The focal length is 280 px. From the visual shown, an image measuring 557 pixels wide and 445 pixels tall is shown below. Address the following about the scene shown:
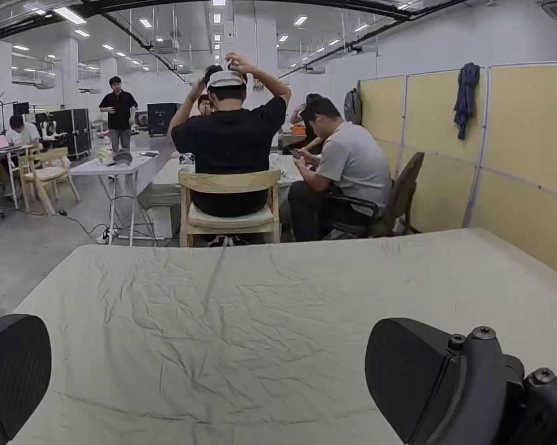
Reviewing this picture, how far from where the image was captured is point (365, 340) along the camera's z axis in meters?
0.666

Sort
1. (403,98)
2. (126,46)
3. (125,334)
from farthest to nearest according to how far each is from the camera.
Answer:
(126,46)
(403,98)
(125,334)

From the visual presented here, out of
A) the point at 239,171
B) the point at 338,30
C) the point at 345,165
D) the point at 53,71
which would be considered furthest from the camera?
the point at 338,30

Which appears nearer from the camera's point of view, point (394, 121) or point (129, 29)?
point (394, 121)

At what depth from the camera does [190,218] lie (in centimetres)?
145.9

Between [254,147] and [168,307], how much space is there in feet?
2.660

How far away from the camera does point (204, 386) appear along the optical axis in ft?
1.673

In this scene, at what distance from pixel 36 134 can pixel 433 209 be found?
4.634m

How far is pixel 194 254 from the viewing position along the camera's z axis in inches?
39.30

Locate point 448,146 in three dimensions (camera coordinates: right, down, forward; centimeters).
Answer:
(135.1, -51.8, 191.9)

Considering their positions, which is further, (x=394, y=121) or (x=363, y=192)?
(x=394, y=121)

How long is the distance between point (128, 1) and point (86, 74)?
127.13 inches

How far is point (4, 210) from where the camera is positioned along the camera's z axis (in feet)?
7.028

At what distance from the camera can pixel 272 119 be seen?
1.241 metres

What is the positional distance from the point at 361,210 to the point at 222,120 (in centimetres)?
88.9

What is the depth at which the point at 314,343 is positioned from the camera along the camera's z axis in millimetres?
653

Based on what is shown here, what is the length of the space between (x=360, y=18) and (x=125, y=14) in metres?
6.982

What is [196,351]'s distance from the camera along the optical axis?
593 millimetres

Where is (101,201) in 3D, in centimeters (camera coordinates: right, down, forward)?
(-205.4, -20.2, 281.5)

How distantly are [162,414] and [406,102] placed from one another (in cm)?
280.5

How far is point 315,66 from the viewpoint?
7634 mm

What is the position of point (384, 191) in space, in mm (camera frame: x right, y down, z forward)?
(599, -158, 1518)

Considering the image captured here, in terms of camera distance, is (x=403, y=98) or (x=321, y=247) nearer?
(x=321, y=247)
